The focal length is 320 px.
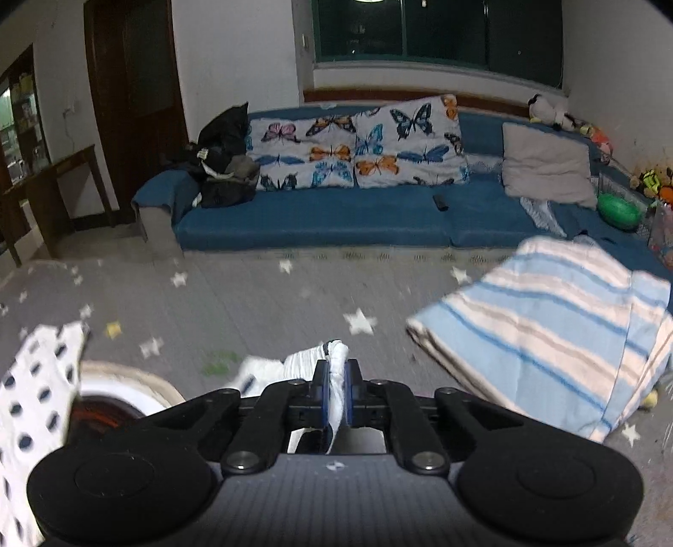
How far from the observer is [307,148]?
61.03 inches

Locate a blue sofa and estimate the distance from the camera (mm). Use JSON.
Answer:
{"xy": [335, 218], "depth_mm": 1224}

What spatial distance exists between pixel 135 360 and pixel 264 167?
1430 millimetres

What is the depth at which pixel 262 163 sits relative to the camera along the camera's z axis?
5.064 ft

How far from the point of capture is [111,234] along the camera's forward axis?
2.14 metres

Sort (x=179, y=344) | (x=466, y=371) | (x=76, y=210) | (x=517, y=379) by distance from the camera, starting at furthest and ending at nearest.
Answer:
1. (x=76, y=210)
2. (x=179, y=344)
3. (x=466, y=371)
4. (x=517, y=379)

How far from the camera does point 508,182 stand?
1482mm

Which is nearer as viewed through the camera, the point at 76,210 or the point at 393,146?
the point at 393,146

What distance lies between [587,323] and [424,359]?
142 millimetres

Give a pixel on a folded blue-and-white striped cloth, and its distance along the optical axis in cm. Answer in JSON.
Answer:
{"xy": [547, 328], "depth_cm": 20.4}

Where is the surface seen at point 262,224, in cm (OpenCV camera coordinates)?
(-28.8, -19.3, 121.0)

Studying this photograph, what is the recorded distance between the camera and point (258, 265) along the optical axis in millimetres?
373

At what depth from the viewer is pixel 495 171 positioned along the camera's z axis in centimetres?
156.8

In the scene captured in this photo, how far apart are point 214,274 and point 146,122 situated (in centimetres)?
230.7

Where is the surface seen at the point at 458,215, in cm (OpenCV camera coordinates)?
(50.0, -24.1, 121.9)

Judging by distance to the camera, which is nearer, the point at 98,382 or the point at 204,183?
the point at 98,382

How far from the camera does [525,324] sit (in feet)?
0.72

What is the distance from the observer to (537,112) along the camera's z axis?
4.827ft

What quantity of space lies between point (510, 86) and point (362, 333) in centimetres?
254.5

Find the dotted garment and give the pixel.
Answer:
(33, 400)
